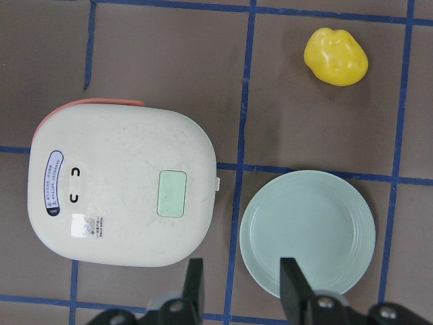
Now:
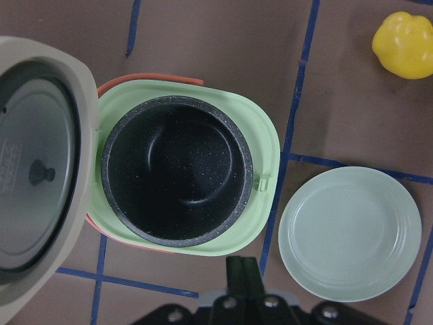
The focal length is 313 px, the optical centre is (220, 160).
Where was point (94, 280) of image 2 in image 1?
[68, 307]
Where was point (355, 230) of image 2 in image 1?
[314, 232]
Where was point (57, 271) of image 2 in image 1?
[30, 302]
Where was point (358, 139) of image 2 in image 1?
[305, 145]
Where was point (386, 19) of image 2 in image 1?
[312, 36]
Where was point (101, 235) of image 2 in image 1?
[71, 260]
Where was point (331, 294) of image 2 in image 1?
hidden
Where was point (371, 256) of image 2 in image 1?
[332, 256]
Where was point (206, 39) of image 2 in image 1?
[155, 68]
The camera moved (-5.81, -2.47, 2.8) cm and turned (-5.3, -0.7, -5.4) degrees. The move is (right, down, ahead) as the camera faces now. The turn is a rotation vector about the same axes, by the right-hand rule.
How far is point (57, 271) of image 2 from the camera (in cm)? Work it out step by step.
Same point in image 1: (30, 302)
Lens distortion: small
With the camera's turn undone = (30, 302) rotated by (5.3, 0.7, 5.4) degrees = (31, 250)
Shift in x = 31 - 57 = -26 px
Pixels from centre = 31 - 220 = -189 px
Depth = (focal length · move right - pixels from centre · move ahead) / shift = (313 · (-5.81) - (-189) · 2.8) / (-26) = (-1818.53 - (-529.2)) / (-26) = -1289.33 / (-26) = 49.6 cm
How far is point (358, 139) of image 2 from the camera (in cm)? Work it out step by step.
Same point in image 1: (305, 145)
Lens distortion: small
With the camera's turn undone = (305, 145) rotated by (5.3, 0.7, 5.4) degrees = (312, 124)
Shift in x = 312 - 358 = -46 px
Pixels from centre = 312 - 220 = 92 px
Depth = (focal length · move right - pixels from centre · move ahead) / shift = (313 · (-5.81) - 92 · 2.8) / (-46) = (-1818.53 - 257.6) / (-46) = -2076.13 / (-46) = 45.1 cm
